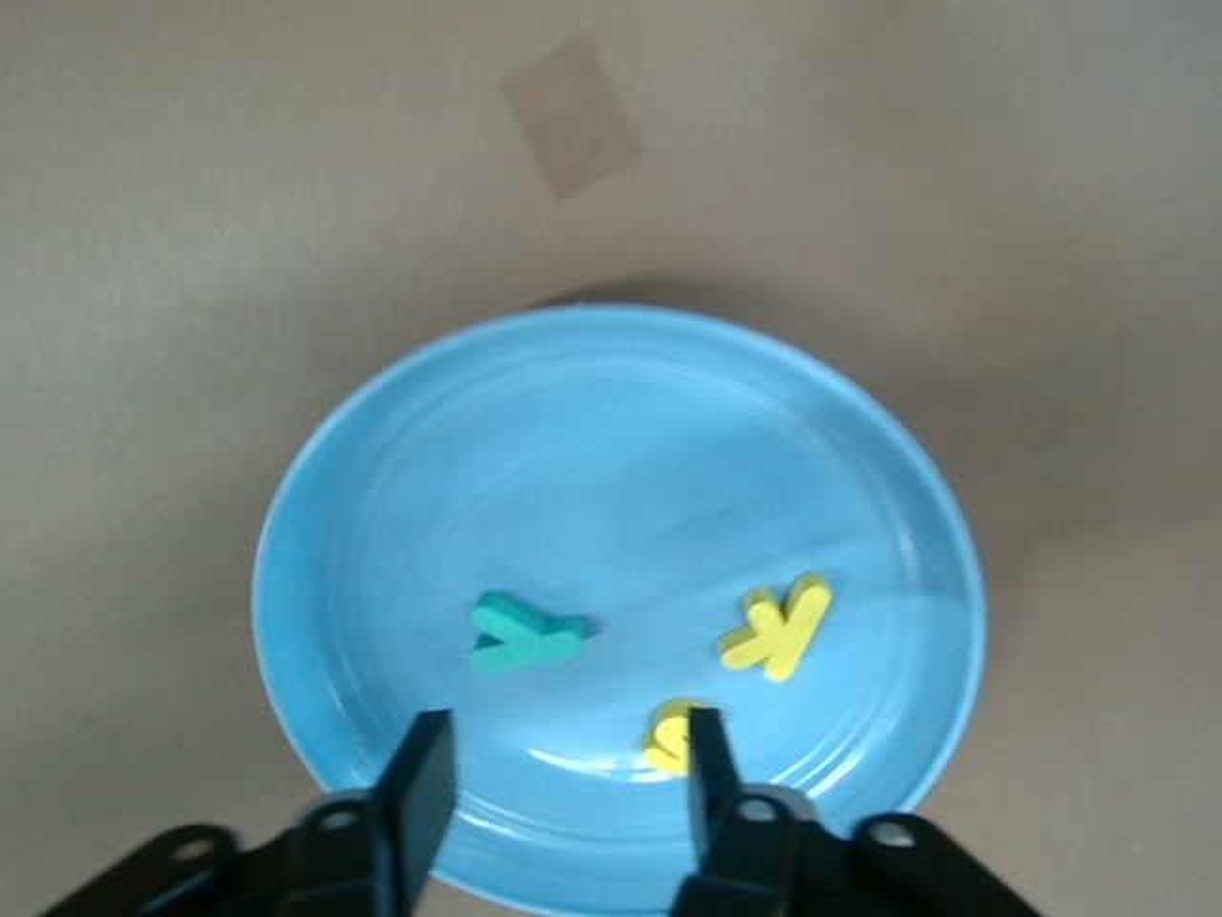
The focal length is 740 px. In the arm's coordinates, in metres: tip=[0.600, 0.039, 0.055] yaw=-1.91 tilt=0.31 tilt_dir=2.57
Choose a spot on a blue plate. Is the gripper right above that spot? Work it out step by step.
Blue plate: pixel (621, 467)
Where the gripper would land: (595, 605)
Gap right in the image ≈ 0.008 m
Gap up in the image ≈ 0.044 m
Image right, in the arm's axes = (cos(yaw), sin(yaw)) = (cos(-1.91), sin(-1.91)) = (-0.333, -0.943)
Image up, in the arm's axes = (-sin(yaw), cos(yaw)) = (0.943, -0.333)
Move = gap right × image right + gap up × image up = 0.008 × (-0.333, -0.943) + 0.044 × (0.943, -0.333) = (0.039, -0.022) m
New position = tip + move = (0.600, 0.039) + (0.039, -0.022) = (0.639, 0.017) m
Length of the move = √(0.039² + (-0.022)²) = 0.045 m
Lined up (within 0.02 m)? 0.045 ≥ 0.02, so no
